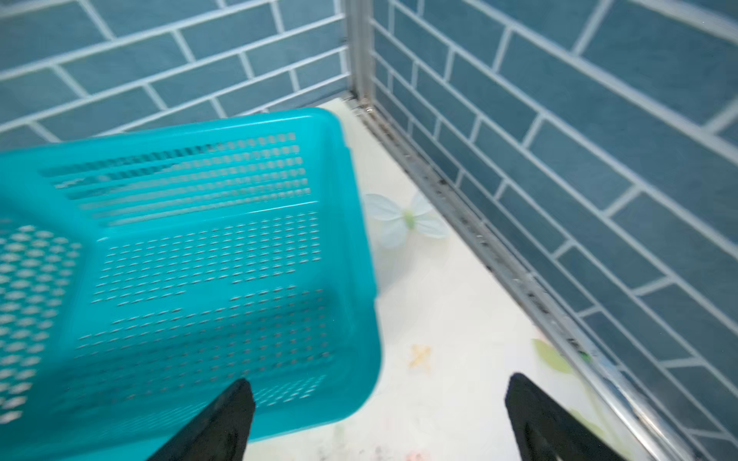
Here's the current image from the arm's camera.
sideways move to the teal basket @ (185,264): left: 230 mm
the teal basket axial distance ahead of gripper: 207 mm
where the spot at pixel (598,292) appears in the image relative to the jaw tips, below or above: above
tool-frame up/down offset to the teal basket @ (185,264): down: 84 mm
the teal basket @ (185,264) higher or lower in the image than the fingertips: higher
